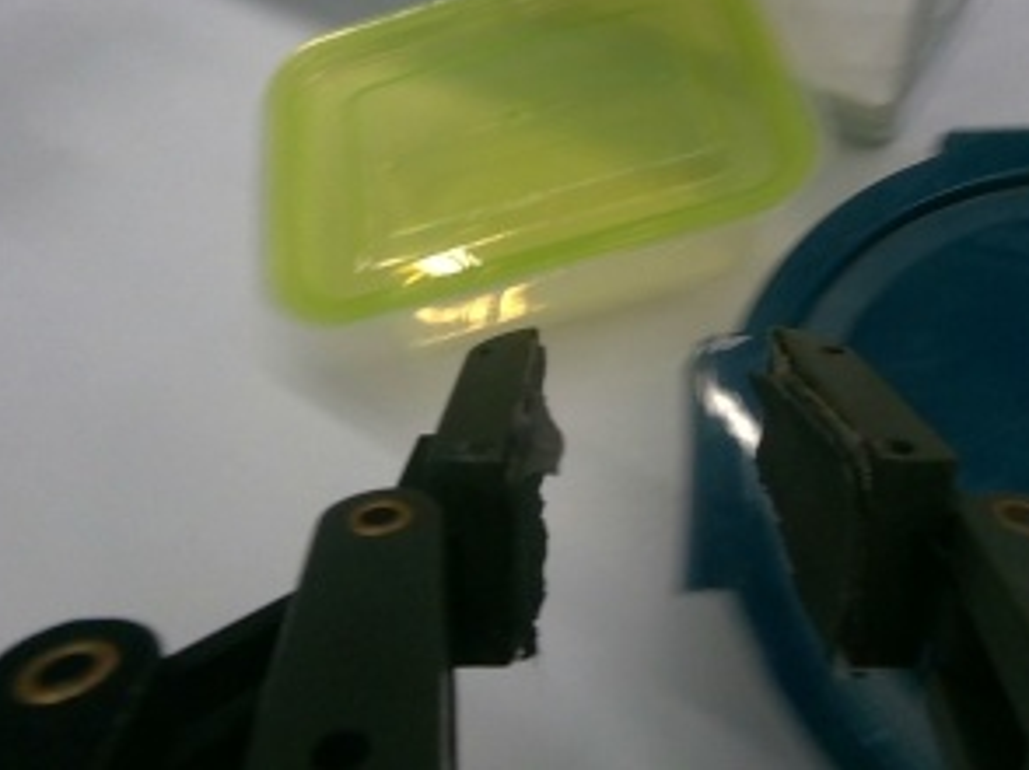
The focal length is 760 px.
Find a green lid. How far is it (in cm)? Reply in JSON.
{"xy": [547, 120], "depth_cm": 26.1}
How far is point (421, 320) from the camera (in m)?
0.254
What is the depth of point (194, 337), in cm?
26.8
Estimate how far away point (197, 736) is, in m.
0.060
